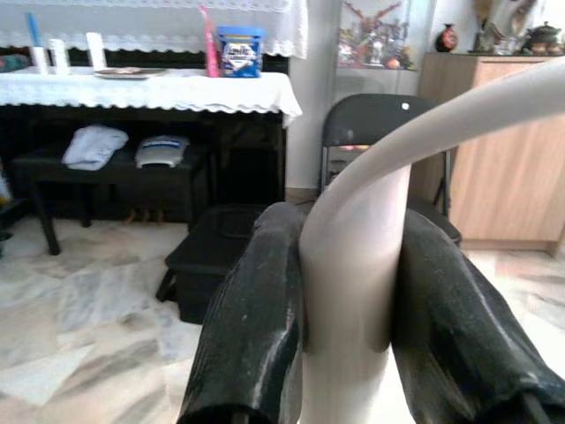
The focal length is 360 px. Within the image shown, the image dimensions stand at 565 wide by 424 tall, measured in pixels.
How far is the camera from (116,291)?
1246 mm

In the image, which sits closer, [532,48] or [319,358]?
[319,358]

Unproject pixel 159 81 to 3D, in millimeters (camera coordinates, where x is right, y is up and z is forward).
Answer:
(-428, 415, 1208)

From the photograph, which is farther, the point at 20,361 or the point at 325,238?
the point at 20,361

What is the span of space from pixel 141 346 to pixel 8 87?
0.985 meters

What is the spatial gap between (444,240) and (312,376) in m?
0.044

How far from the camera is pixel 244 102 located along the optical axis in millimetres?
1222

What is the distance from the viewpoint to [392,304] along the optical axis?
74 mm

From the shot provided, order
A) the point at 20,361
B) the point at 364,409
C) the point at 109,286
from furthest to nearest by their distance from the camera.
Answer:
the point at 109,286, the point at 20,361, the point at 364,409

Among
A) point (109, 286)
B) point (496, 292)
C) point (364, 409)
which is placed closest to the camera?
point (496, 292)

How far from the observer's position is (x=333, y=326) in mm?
74

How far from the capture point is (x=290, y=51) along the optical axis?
137.1cm

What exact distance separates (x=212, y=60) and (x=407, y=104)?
0.674m

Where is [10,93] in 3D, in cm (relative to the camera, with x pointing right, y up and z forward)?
(-94.4, 37.8, 122.2)

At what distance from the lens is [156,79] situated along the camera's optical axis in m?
1.212

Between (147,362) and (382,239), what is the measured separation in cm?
111.0

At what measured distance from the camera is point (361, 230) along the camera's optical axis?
0.064 m

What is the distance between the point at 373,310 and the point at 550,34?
67.25 inches

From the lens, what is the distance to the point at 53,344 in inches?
40.87

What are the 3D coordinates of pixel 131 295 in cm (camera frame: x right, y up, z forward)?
(-53.2, -31.8, 123.0)

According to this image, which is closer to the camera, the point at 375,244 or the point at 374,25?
the point at 375,244

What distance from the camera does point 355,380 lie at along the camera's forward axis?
0.081 metres

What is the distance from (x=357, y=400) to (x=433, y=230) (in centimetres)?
4.5
